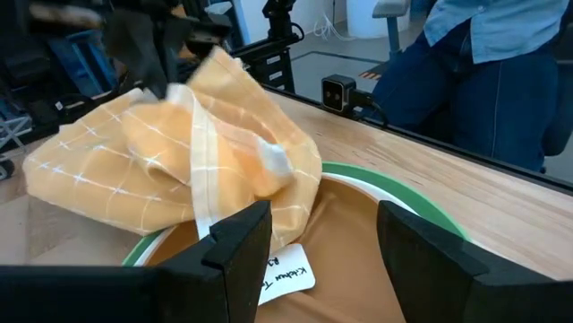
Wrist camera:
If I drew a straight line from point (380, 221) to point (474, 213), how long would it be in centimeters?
I'd say 20.0 cm.
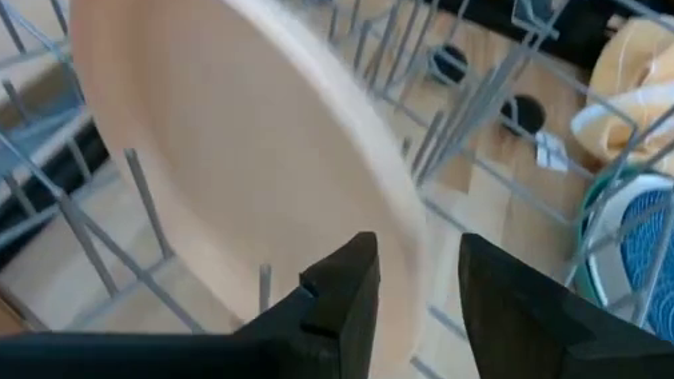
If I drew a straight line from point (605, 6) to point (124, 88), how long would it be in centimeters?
I'd say 51.9 cm.
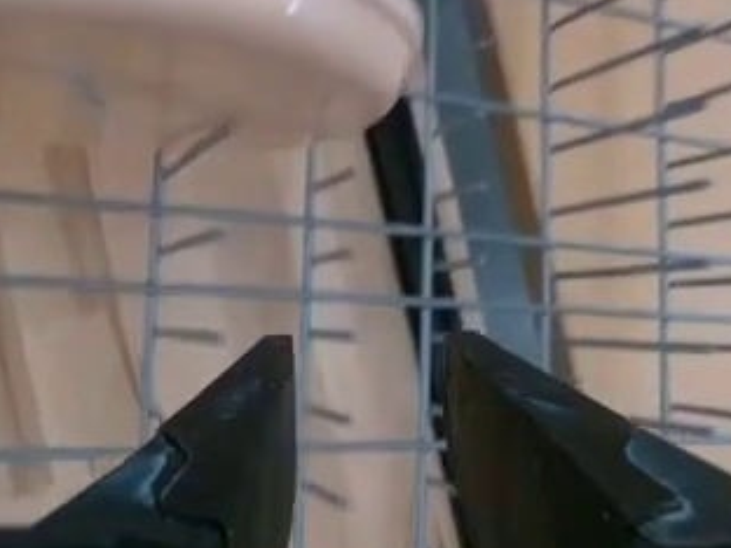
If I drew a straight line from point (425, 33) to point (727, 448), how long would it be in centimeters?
I'd say 30.2 cm.
